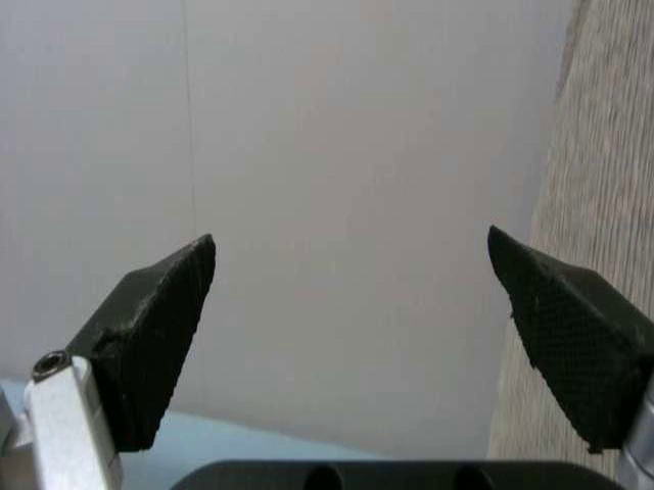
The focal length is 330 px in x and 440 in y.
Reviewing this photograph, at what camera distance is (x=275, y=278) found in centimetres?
67.5

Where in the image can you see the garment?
(603, 204)

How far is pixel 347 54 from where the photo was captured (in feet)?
1.889

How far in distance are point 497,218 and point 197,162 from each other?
1.861ft

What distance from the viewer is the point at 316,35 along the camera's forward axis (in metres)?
0.582

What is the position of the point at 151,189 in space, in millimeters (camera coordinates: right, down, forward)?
(-365, -89, 702)

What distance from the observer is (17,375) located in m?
0.878

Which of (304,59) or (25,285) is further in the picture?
(25,285)

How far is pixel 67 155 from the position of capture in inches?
29.06

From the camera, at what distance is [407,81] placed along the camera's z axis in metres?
0.563

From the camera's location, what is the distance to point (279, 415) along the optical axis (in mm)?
725

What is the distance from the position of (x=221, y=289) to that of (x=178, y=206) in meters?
0.158

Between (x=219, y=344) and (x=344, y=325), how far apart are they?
285 mm

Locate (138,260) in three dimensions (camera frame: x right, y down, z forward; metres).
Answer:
(-0.412, 0.026, 0.736)

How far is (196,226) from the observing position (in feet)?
2.269

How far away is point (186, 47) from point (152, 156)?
7.16 inches
